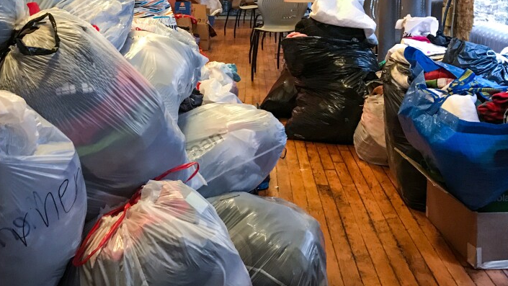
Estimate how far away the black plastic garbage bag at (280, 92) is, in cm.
376.2
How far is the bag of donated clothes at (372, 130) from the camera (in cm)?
294.1
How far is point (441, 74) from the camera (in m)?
2.297
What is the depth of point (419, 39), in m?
2.846
